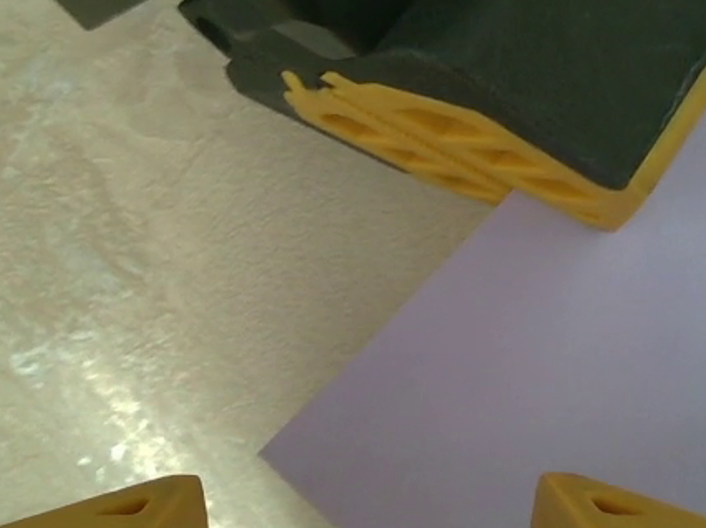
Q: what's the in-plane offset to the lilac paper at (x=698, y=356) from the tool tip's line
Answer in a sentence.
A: To face the lilac paper at (x=698, y=356) head-on, the hand should translate 5.9 cm to the right and 0.6 cm up.
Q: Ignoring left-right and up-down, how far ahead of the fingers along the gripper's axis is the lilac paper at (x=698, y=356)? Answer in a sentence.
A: The approach depth from the fingertips to the lilac paper at (x=698, y=356) is about 3.0 cm.
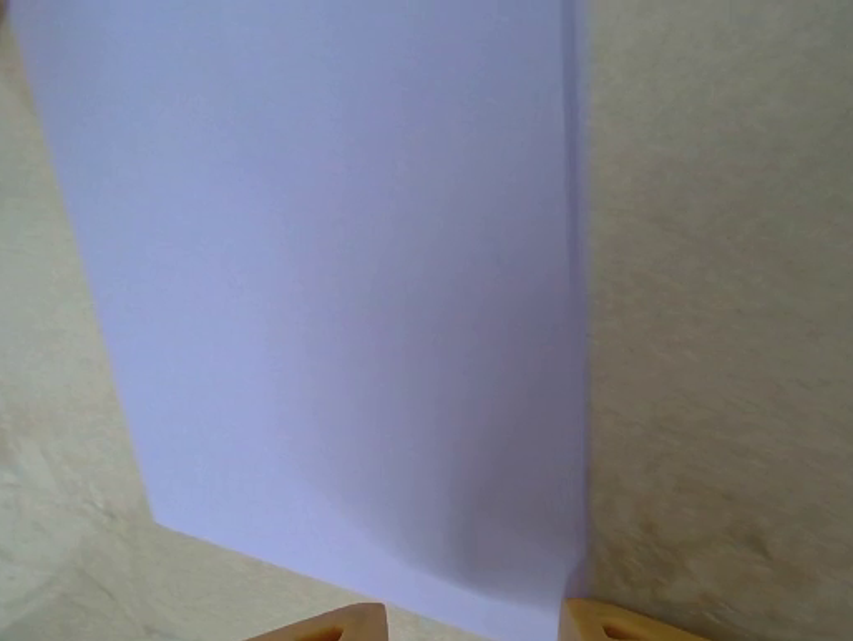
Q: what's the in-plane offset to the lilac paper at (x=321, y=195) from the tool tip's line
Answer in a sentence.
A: To face the lilac paper at (x=321, y=195) head-on, the hand should translate 2.0 cm to the left and 5.7 cm up.
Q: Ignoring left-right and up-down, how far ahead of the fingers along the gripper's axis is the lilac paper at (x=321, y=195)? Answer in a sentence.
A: The approach depth from the fingertips to the lilac paper at (x=321, y=195) is about 1.9 cm.
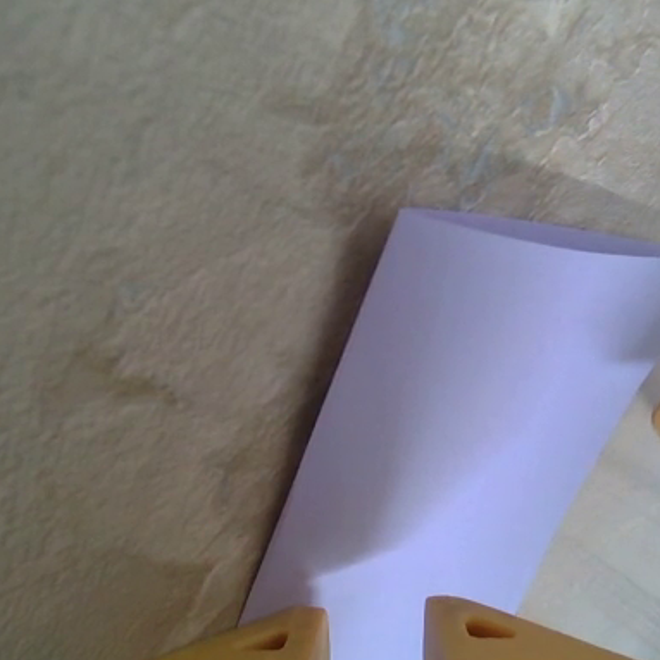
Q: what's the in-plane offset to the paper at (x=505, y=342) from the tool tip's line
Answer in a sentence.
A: To face the paper at (x=505, y=342) head-on, the hand should translate 1.6 cm to the right and 4.1 cm up.
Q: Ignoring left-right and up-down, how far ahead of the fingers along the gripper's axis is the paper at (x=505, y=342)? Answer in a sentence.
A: The approach depth from the fingertips to the paper at (x=505, y=342) is about 0.5 cm.
